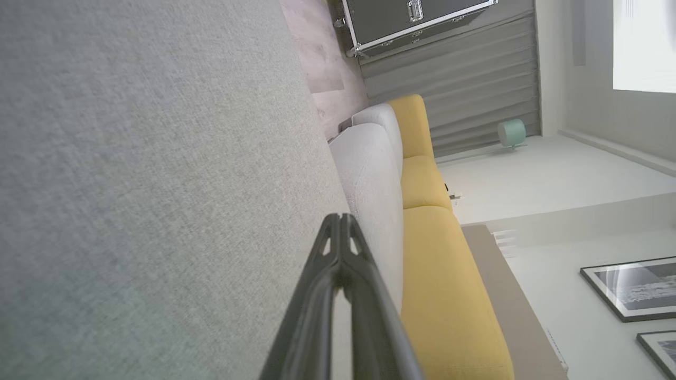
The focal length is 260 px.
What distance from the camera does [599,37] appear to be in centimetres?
224.3

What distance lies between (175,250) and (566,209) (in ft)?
7.47

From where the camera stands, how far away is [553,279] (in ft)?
5.11

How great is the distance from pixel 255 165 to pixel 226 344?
0.385ft

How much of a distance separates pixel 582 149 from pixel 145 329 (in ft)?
11.54

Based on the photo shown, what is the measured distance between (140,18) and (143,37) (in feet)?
0.04

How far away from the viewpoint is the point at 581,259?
5.338 feet

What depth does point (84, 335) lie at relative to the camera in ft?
0.28

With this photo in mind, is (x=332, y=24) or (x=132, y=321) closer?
(x=132, y=321)

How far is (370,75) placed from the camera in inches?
128.69

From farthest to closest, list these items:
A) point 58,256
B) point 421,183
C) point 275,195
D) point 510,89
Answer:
point 510,89, point 421,183, point 275,195, point 58,256

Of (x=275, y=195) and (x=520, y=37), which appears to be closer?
(x=275, y=195)

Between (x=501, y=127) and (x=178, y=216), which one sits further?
(x=501, y=127)

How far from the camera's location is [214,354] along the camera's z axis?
0.13 meters

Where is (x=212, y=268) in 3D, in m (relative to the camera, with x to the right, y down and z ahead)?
(-0.069, 0.037, 0.140)

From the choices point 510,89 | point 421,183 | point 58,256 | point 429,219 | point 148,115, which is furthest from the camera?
point 510,89

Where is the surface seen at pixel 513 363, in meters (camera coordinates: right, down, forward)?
(0.667, 0.617, 0.948)

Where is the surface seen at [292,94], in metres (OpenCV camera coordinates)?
(-0.050, -0.118, 0.286)

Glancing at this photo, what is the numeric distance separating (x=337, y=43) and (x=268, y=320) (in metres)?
2.49

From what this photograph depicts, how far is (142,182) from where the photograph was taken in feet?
0.38

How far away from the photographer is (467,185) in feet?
8.21

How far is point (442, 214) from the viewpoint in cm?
156.0

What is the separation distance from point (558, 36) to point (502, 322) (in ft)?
10.85
